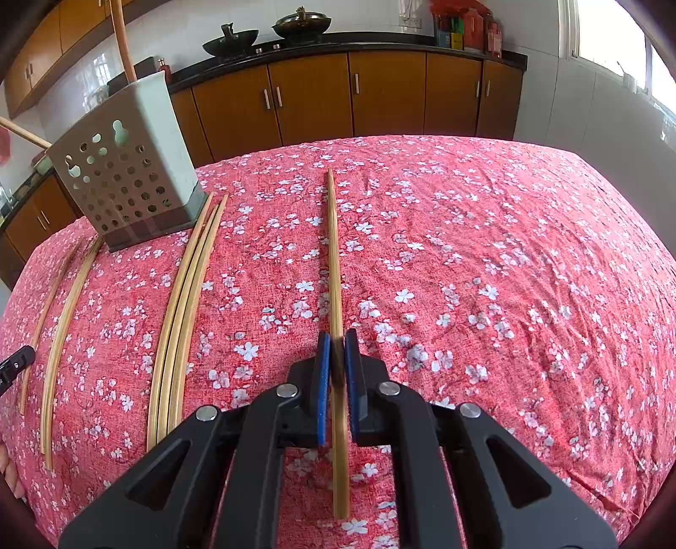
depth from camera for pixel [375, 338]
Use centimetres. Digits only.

12.6

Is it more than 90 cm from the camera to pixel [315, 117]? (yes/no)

Yes.

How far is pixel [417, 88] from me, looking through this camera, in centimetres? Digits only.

102.9

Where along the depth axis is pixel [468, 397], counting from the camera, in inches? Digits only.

3.9

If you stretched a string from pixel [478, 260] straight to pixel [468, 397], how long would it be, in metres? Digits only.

0.091

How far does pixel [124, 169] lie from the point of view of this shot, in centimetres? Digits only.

14.3

